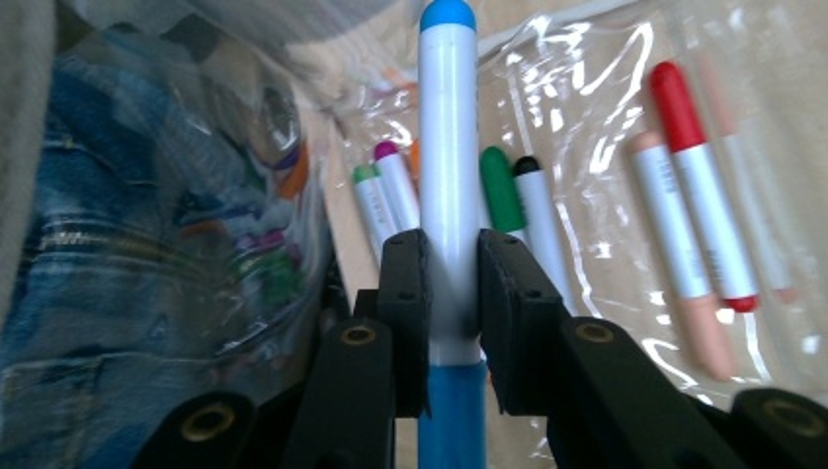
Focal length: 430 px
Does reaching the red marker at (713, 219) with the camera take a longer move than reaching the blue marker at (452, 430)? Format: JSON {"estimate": "yes"}
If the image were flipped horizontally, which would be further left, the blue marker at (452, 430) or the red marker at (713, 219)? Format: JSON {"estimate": "the red marker"}
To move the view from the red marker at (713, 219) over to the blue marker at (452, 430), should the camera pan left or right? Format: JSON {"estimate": "left"}
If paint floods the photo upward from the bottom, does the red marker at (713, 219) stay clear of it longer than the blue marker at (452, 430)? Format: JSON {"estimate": "yes"}
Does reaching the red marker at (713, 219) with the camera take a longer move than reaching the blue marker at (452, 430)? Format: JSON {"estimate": "yes"}
